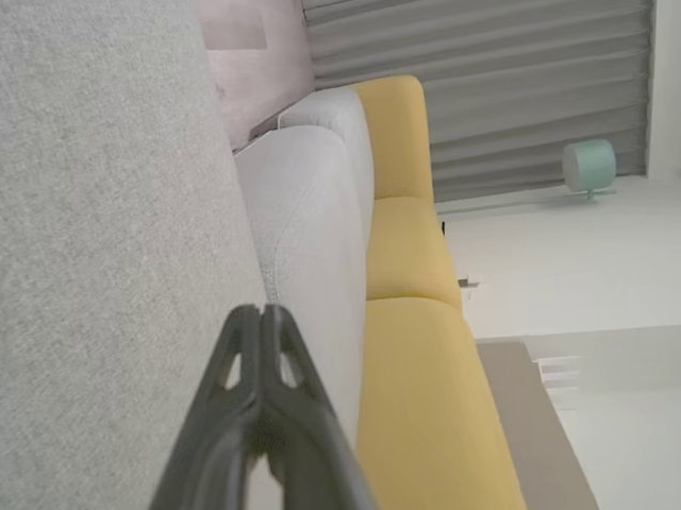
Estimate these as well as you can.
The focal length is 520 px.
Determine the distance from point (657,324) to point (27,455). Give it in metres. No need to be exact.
2.19 metres
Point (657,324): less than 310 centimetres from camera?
yes
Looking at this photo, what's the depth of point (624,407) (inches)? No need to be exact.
78 inches
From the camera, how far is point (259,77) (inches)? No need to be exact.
79 inches
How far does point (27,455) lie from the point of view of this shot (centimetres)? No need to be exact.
14 centimetres
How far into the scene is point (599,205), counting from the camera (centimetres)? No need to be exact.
323 centimetres
